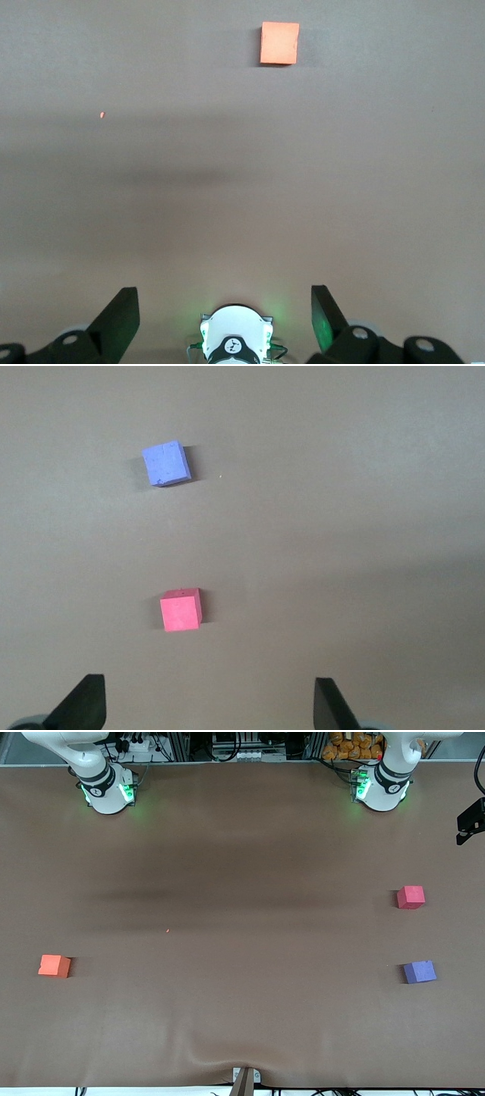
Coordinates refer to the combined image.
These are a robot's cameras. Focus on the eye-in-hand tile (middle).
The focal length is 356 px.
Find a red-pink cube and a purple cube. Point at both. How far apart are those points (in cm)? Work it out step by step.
Red-pink cube: at (181, 611), depth ≈ 61.3 cm
Purple cube: at (166, 463), depth ≈ 57.2 cm
Difference across the image ≈ 24.5 cm
Depth difference = 61.3 − 57.2 = 4.1 cm
Distance = √(difference across the image² + depth difference²) = √(24.5² + 4.1²) = 24.8 cm
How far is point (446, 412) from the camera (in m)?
0.605
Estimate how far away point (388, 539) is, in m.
0.644
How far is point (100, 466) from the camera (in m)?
0.632
